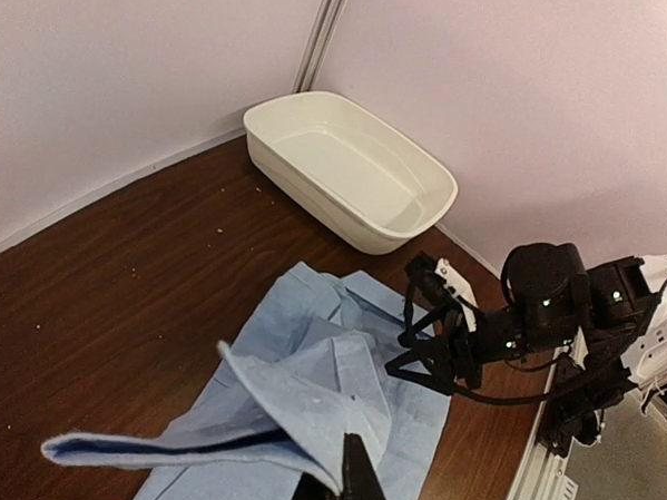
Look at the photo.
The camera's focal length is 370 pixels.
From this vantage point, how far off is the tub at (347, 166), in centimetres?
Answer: The camera is 71.2 centimetres from the tub at (347, 166).
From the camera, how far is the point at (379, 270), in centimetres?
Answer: Approximately 56.7 centimetres.
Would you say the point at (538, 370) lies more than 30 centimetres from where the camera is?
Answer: Yes
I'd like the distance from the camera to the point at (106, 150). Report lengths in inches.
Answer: The camera is 18.5 inches from the point at (106, 150).
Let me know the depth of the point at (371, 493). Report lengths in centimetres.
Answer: The depth is 6.3 centimetres.
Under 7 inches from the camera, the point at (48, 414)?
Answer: No
